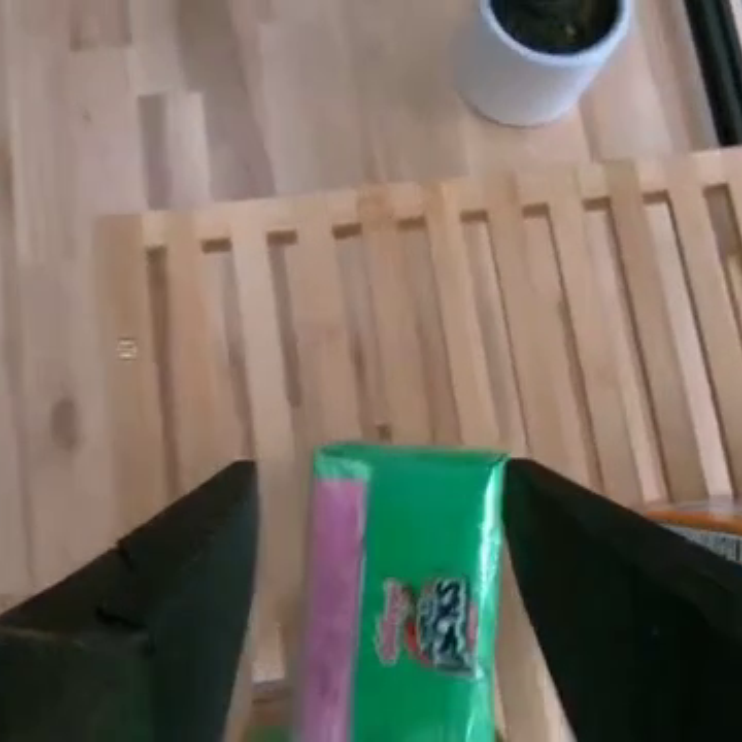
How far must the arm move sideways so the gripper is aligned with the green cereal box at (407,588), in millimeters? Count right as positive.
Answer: +6
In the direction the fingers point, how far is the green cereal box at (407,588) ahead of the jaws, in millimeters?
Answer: 16
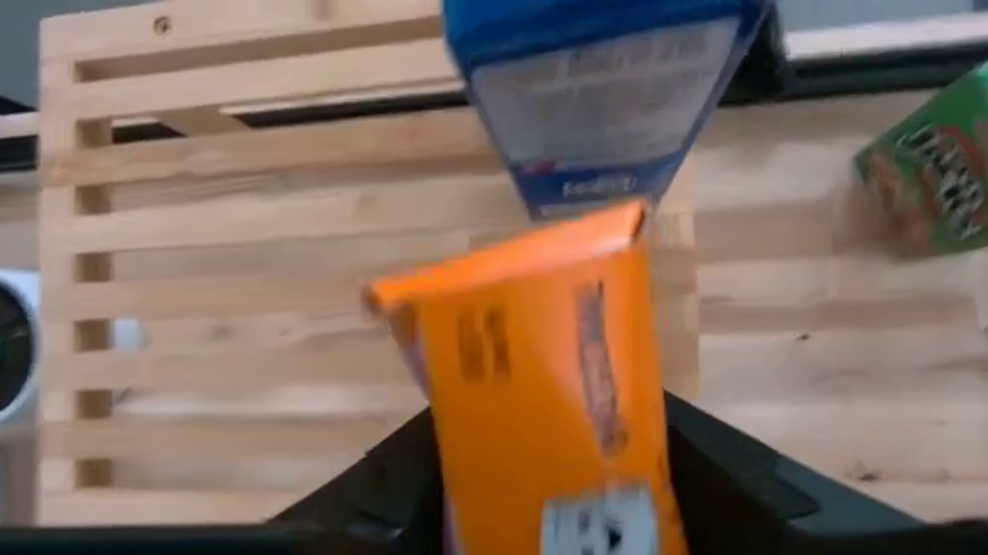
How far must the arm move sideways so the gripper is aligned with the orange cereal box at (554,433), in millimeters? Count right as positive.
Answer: -5
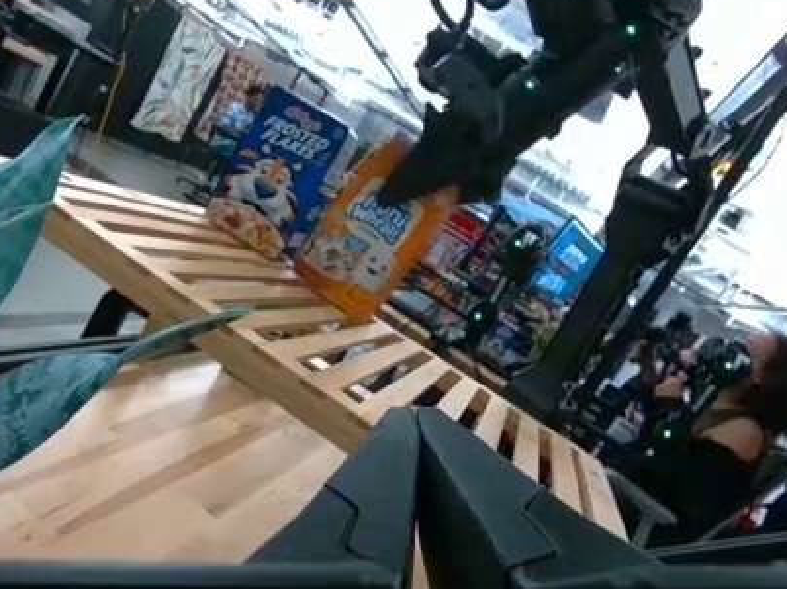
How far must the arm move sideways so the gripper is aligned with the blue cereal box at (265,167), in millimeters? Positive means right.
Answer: -89
